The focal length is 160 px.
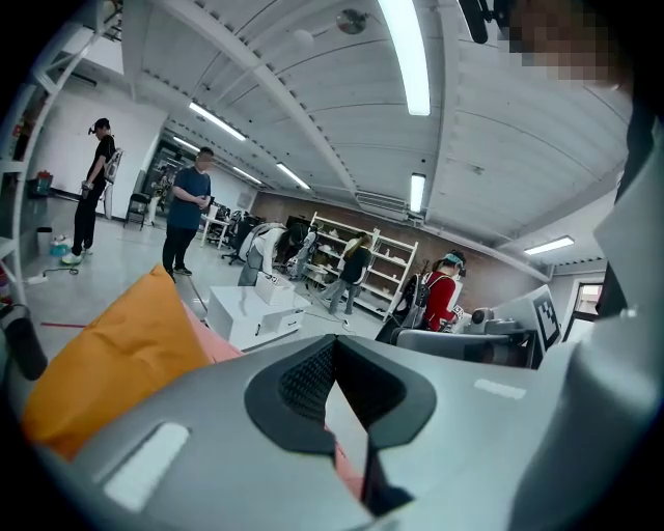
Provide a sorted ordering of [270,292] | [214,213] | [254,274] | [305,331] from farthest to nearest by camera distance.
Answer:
1. [214,213]
2. [305,331]
3. [254,274]
4. [270,292]

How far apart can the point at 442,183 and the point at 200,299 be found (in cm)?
395.2

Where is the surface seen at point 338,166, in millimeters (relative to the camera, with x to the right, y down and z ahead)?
(79, -1955, 2940)

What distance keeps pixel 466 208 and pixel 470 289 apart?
206.9 cm

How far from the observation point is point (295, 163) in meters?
3.630

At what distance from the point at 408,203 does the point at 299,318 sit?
3344 mm

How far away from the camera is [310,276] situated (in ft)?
14.230

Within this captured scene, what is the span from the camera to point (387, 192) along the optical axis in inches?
136.35

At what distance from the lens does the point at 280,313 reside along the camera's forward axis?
143.1cm

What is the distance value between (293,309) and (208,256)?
2669mm

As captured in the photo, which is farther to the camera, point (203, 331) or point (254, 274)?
point (254, 274)

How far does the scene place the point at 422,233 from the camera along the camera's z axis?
3.865 m

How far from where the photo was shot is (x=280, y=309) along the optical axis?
142.8cm

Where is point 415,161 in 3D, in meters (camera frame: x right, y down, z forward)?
(1.261, -1.566, 2.049)

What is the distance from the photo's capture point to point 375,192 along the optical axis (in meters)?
3.727

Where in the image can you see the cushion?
(115,364)

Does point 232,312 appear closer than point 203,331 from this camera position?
No

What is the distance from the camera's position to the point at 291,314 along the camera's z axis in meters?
1.619
